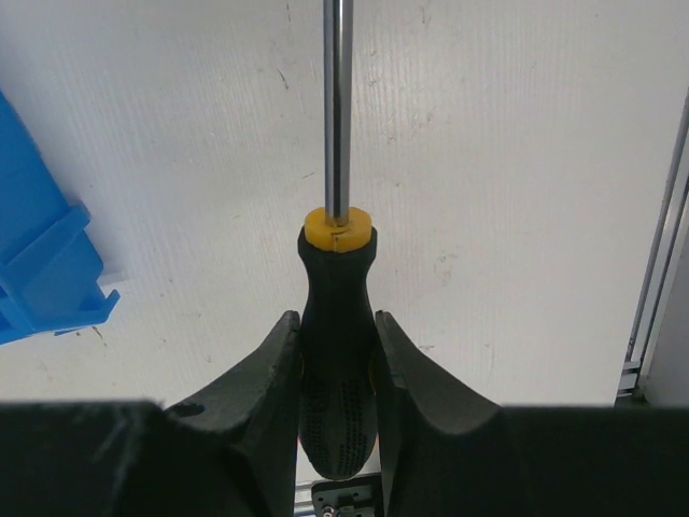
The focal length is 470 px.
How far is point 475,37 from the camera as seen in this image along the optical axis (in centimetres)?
31.2

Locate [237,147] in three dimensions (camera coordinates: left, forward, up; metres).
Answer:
(0.077, 0.333, 0.080)

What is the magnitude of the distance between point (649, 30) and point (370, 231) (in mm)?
315

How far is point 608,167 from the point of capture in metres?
0.363

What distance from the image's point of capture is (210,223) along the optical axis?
359 mm

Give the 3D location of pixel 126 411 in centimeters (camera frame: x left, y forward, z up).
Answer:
(1.6, 3.4, -1.1)

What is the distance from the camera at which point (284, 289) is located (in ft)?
1.282

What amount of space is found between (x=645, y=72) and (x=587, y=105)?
1.75 inches

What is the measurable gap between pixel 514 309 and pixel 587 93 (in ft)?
0.616

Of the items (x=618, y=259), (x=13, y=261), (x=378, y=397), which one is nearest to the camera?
(x=378, y=397)

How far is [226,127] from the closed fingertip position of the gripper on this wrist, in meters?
0.224

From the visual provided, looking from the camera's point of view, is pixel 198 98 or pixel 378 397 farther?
pixel 198 98

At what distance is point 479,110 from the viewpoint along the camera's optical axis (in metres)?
0.335

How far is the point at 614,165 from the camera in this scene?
363mm

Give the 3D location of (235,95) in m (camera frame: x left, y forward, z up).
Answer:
(0.074, 0.317, 0.111)

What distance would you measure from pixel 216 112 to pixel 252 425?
0.295 m

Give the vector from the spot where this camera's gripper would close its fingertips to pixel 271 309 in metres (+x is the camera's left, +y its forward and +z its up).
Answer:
(0.061, 0.251, -0.025)

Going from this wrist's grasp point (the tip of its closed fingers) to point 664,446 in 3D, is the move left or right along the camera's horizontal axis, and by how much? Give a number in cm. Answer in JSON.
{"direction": "right", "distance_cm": 2.4}

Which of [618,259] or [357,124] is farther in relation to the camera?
[618,259]

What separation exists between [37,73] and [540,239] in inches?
15.31

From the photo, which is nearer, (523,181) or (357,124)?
(357,124)

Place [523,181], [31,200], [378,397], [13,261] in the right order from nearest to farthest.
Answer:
[378,397] < [13,261] < [31,200] < [523,181]

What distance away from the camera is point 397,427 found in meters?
0.082

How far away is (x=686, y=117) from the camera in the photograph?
35.2 centimetres

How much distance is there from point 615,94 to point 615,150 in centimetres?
4.3

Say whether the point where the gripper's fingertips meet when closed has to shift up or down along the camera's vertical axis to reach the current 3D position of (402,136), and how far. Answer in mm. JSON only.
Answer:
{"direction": "up", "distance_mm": 108}

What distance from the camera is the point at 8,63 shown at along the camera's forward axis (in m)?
0.296
